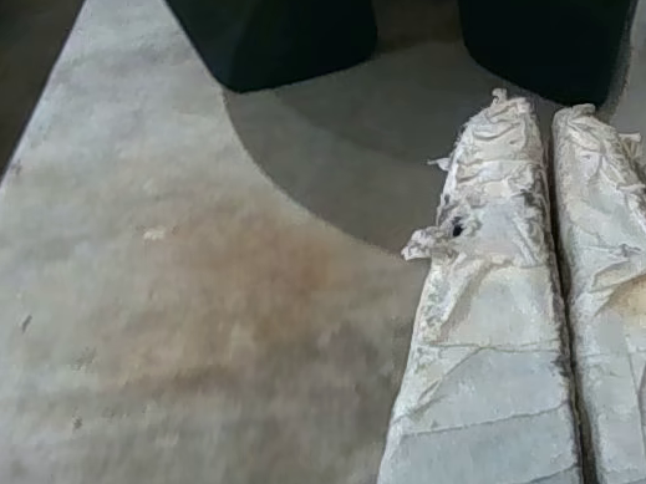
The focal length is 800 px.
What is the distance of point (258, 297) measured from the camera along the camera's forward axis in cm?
95.8

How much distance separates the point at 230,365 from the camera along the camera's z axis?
0.907m

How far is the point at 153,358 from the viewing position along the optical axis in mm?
936

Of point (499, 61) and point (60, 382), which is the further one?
point (499, 61)

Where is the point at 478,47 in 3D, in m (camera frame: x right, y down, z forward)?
(0.222, -0.279, 1.119)

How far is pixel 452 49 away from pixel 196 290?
524 mm

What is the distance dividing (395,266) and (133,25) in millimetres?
733

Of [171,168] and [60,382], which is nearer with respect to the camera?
[60,382]

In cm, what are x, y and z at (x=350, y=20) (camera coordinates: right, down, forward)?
(3.9, -31.8, 114.2)

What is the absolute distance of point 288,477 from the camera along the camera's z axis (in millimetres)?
807

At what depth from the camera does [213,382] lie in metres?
0.898

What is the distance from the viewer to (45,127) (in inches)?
49.43

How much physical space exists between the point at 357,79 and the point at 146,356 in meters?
0.504

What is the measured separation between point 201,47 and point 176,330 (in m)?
0.416

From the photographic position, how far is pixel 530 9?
3.185 ft

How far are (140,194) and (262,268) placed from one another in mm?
232

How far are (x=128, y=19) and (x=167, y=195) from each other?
1.531 ft

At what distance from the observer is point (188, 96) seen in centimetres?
124.2

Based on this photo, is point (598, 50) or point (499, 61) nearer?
point (598, 50)

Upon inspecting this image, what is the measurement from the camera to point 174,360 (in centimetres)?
92.9

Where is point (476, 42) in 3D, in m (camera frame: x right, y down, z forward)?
(0.218, -0.285, 1.116)
